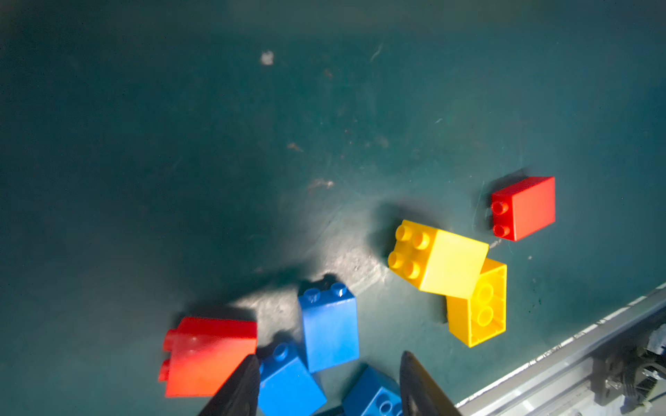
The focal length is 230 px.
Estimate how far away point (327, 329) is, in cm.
13.3
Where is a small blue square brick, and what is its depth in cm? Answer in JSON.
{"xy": [290, 392], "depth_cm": 13.7}
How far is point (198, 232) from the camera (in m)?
0.117
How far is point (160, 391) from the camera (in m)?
0.128
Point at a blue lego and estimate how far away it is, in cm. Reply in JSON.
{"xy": [329, 306], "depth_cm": 13.0}
